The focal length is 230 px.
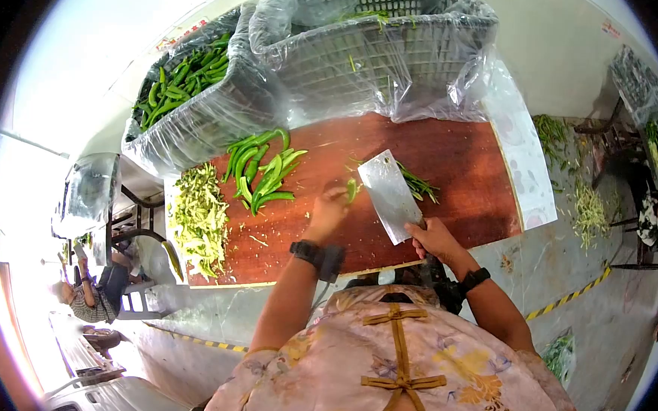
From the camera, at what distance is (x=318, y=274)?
15.88 inches

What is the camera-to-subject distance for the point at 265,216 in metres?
0.583

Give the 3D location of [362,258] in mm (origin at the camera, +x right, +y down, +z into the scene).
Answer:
(76, 120, 510)

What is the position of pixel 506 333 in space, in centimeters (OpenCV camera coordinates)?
(26.3, 19.0, 22.9)

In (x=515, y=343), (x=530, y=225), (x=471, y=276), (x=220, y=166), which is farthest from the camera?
(x=220, y=166)

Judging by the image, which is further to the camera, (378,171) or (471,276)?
(378,171)

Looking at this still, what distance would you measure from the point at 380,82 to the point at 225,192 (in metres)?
0.514

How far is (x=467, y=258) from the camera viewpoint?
0.347 m

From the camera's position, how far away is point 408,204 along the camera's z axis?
429 millimetres

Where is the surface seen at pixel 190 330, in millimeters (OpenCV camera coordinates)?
(-1067, 926, 1331)

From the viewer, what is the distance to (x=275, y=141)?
0.619 meters

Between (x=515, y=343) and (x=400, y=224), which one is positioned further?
(x=400, y=224)

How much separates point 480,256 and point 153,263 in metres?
2.423

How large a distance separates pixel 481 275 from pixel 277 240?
1.522ft

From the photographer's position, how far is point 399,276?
1.131m

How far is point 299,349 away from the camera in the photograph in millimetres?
245

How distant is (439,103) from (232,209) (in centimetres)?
62.0

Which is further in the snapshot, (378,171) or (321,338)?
(378,171)

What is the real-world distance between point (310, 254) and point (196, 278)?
449mm

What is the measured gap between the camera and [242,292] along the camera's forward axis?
1.333 m

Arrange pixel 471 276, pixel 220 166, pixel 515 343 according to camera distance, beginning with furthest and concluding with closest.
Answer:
pixel 220 166, pixel 471 276, pixel 515 343

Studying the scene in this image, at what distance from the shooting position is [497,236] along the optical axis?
44.0 centimetres

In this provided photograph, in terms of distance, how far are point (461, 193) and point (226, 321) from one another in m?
1.568
